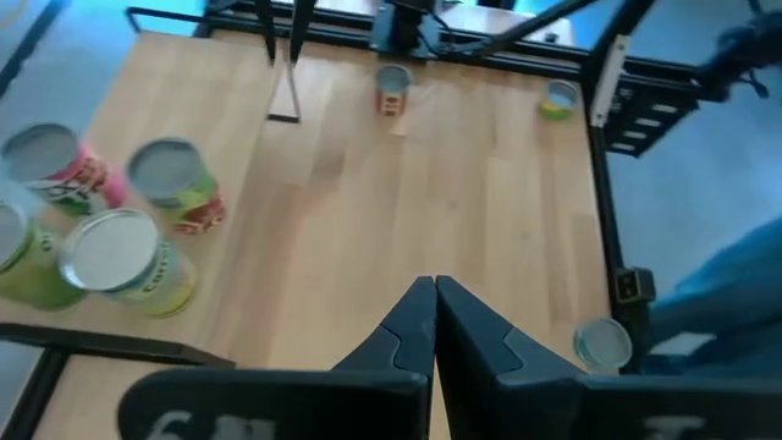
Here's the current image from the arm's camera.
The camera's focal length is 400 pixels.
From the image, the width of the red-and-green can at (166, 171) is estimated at 0.06 m.
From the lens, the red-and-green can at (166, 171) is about 0.36 m away.
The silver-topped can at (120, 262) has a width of 0.07 m.
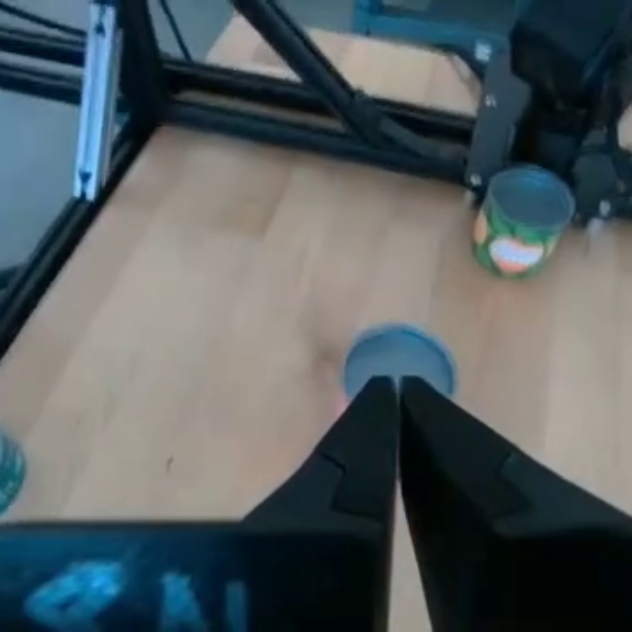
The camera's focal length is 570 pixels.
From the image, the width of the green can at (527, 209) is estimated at 0.06 m.
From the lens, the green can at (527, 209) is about 0.41 m away.
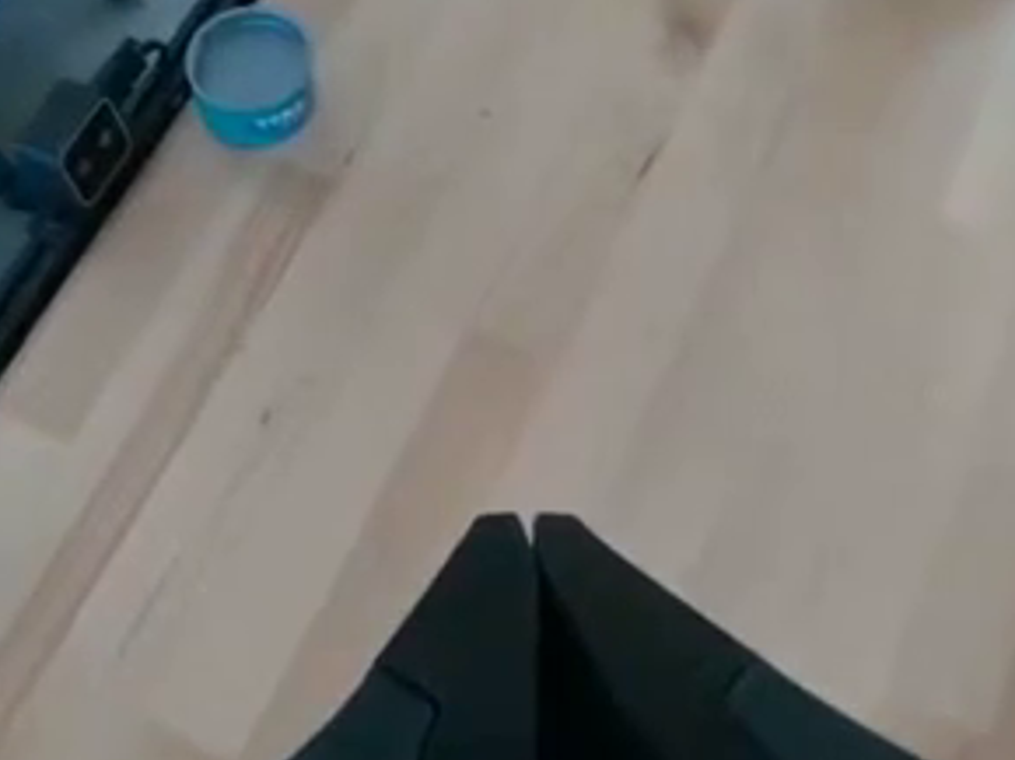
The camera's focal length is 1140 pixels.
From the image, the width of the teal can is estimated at 0.06 m.
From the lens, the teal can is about 0.58 m away.
